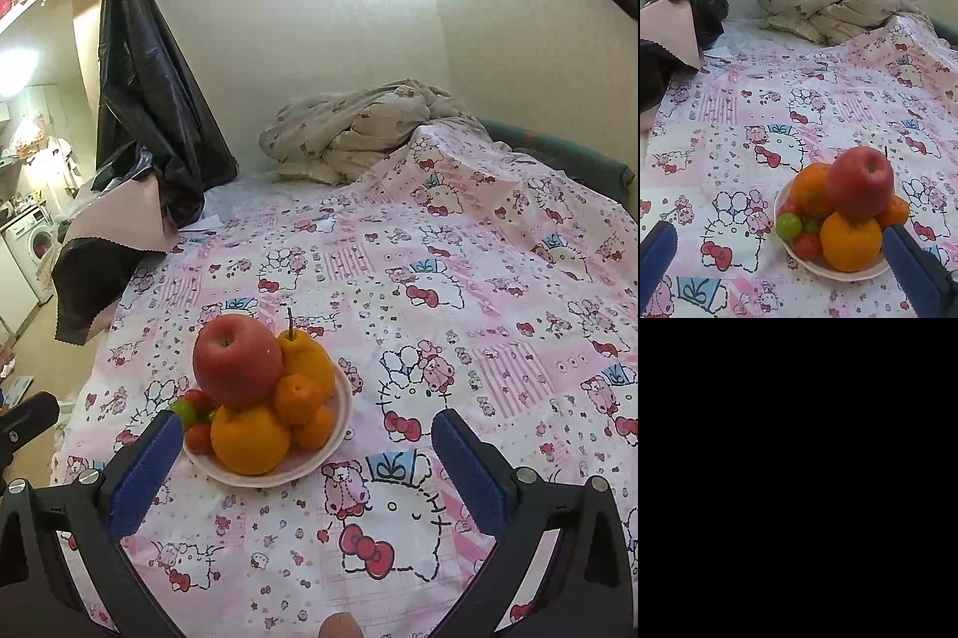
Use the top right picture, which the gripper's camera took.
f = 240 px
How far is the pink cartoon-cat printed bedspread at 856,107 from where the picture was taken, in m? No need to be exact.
0.59 metres.
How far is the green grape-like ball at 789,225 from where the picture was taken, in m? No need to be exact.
0.28 metres.
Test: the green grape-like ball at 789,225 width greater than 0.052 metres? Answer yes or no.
No.
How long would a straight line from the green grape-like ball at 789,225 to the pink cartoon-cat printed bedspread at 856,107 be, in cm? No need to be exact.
41 centimetres.
